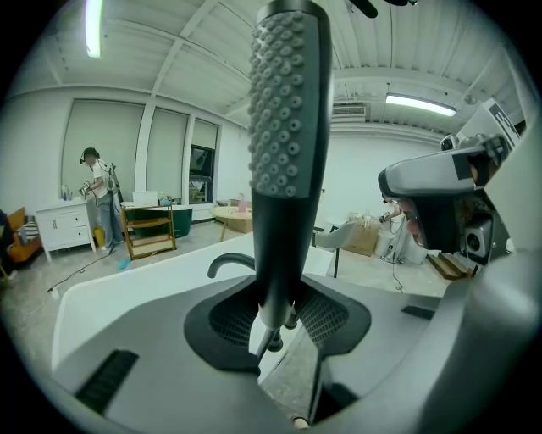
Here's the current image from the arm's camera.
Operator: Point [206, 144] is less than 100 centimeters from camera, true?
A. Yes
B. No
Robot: B
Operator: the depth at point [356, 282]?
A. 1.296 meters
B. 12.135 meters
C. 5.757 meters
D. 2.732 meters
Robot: A
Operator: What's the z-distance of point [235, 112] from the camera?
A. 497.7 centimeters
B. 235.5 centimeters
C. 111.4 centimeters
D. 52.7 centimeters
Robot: B
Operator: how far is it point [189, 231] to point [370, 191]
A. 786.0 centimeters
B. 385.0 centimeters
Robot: B
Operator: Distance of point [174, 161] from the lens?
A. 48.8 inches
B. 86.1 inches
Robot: B
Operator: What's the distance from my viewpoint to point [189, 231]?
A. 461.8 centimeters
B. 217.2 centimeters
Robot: B
